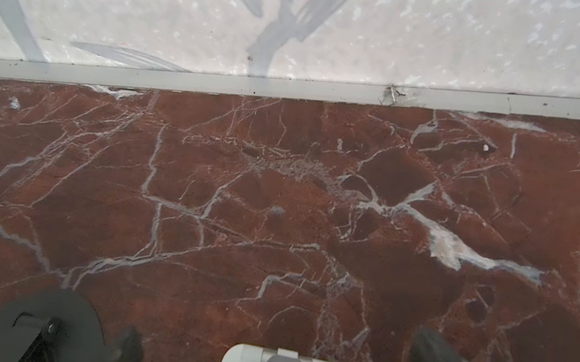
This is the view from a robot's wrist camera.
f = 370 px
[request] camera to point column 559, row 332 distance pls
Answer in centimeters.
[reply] 22.1
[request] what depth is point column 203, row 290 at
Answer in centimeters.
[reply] 22.3
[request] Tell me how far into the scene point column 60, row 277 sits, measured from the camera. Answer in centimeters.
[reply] 22.4
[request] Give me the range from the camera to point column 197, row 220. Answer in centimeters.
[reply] 24.2
